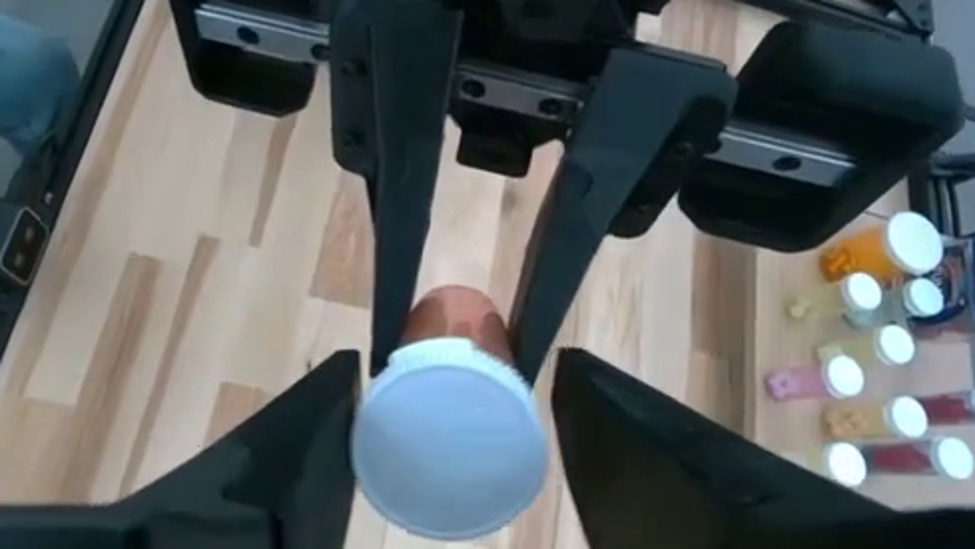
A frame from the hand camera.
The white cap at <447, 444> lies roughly 21 mm from the fingertips.
